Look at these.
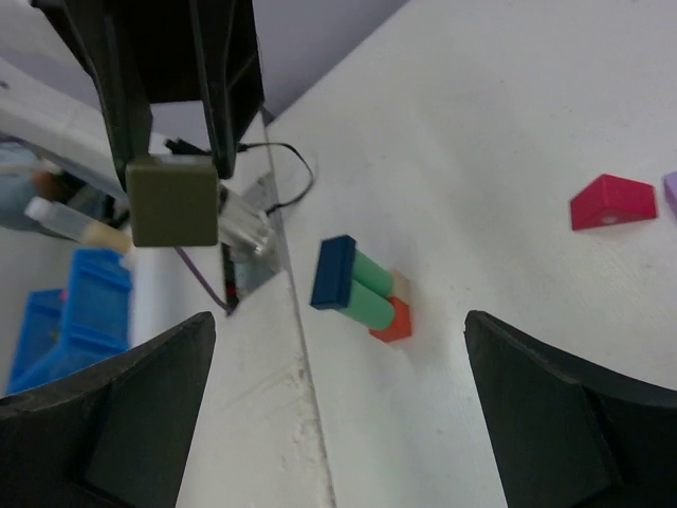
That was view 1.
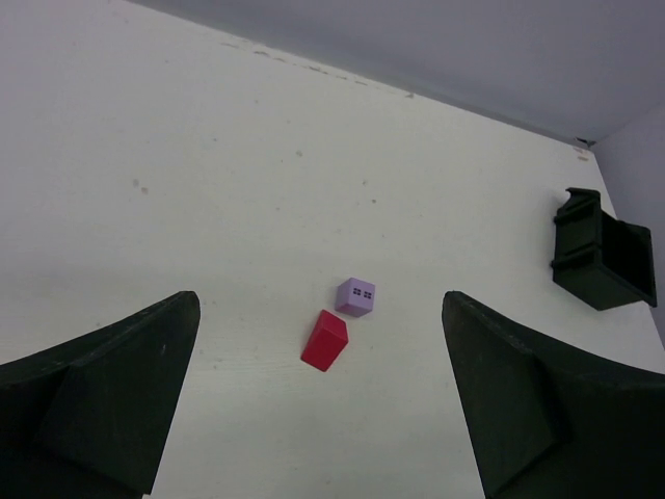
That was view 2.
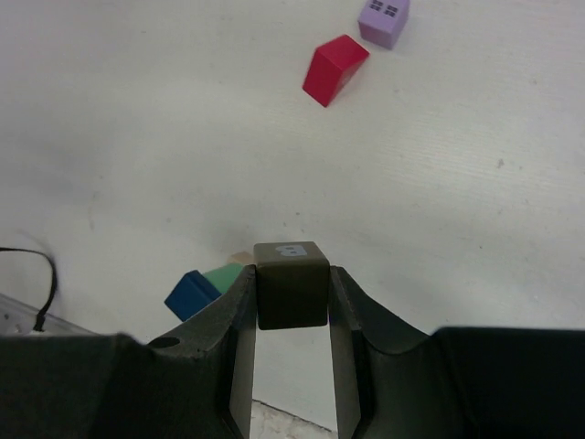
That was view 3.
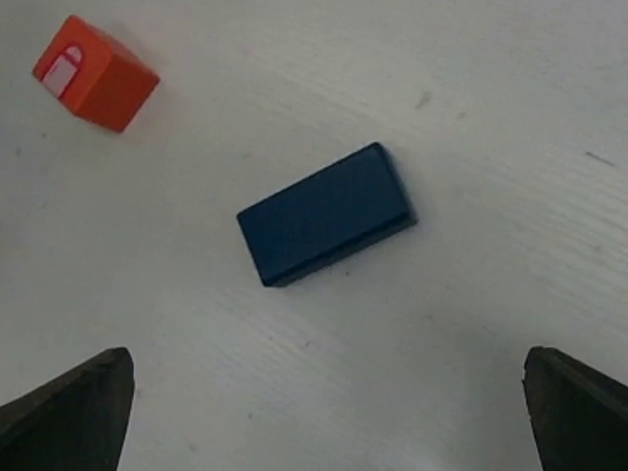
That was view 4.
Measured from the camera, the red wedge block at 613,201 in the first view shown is 298 millimetres away.
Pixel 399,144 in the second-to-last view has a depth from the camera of 297 millimetres.
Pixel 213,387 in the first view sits 515 millimetres from the camera.
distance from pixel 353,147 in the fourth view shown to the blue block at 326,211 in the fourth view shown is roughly 29 millimetres
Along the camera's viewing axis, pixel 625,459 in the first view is 64 millimetres out.
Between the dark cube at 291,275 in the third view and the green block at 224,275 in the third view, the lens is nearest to the dark cube.
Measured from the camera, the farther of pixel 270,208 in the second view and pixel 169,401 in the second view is pixel 270,208 in the second view.
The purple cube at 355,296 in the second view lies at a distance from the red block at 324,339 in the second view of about 55 millimetres.
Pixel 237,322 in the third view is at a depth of 95 millimetres.
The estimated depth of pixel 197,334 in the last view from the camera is 256 millimetres.
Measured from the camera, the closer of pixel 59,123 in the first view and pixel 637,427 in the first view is pixel 637,427 in the first view.
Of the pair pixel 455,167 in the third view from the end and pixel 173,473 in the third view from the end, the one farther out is pixel 455,167 in the third view from the end.
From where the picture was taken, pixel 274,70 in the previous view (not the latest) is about 322 millimetres away.
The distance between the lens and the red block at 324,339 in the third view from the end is 386 millimetres.
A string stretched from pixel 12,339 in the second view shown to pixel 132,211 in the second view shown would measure 137 millimetres.
